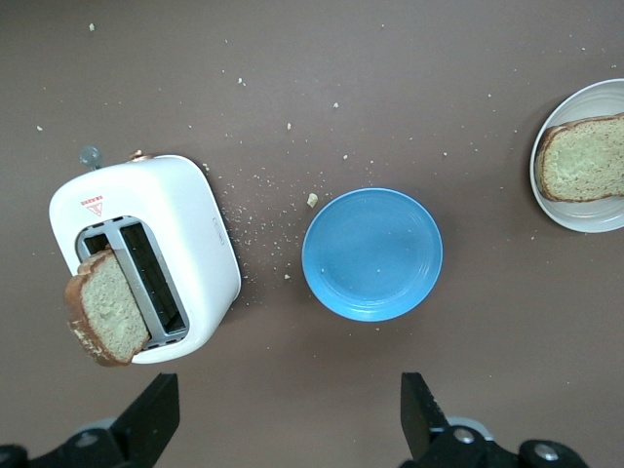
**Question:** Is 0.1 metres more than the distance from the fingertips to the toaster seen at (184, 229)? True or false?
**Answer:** false

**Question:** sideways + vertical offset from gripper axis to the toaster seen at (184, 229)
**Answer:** left: 0.130 metres; up: 0.050 metres

